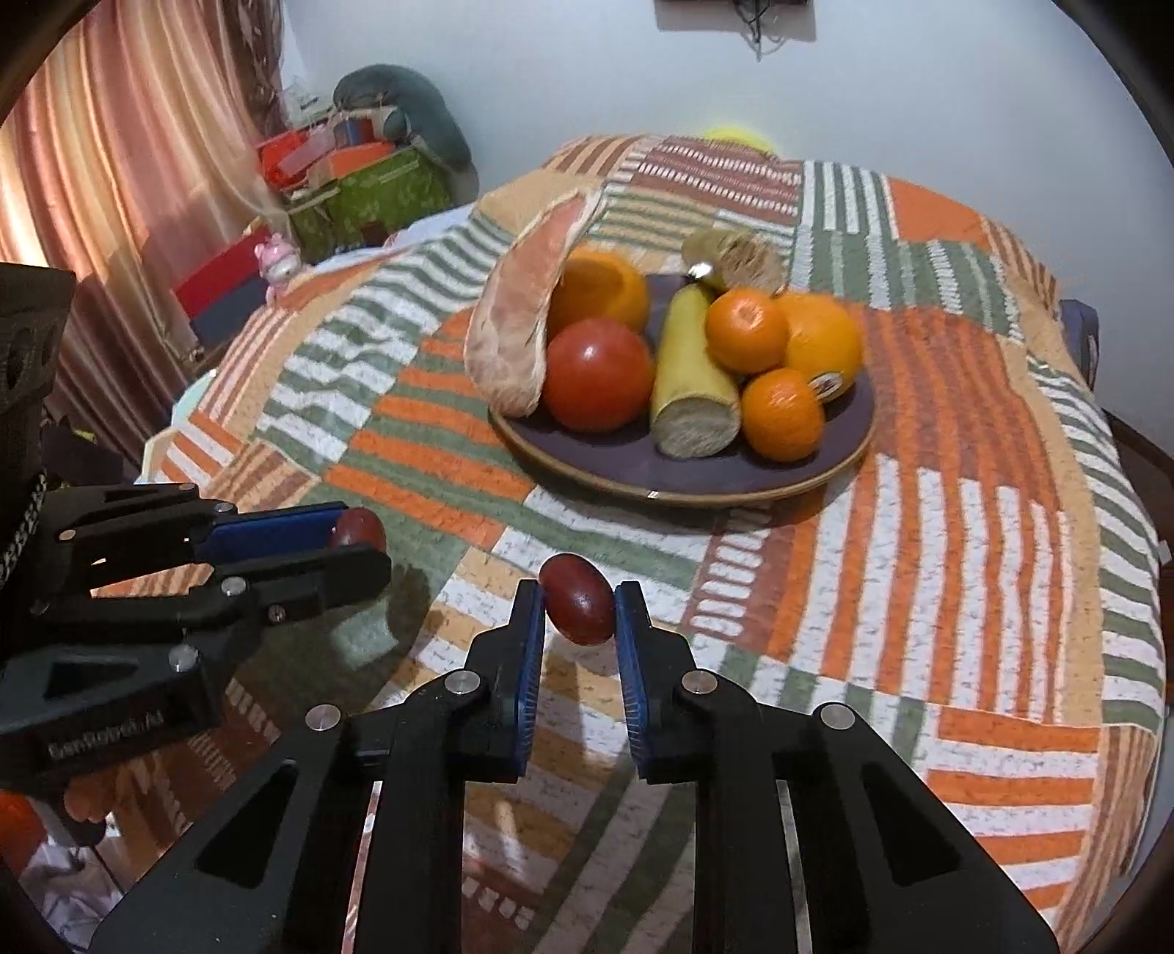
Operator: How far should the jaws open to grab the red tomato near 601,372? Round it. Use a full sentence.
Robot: The real width of the red tomato near 601,372 is roughly 4 centimetres.
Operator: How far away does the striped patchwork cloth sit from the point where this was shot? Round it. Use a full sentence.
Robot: The estimated depth of the striped patchwork cloth from the camera is 15 centimetres.
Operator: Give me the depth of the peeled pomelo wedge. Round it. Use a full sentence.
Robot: The peeled pomelo wedge is at a depth of 18 centimetres.
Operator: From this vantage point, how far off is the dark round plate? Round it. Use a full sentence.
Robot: Relative to the camera, the dark round plate sits at a depth of 18 centimetres.
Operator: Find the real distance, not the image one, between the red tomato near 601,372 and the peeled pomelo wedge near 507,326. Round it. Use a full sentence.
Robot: The peeled pomelo wedge near 507,326 lies at a distance from the red tomato near 601,372 of about 4 centimetres.
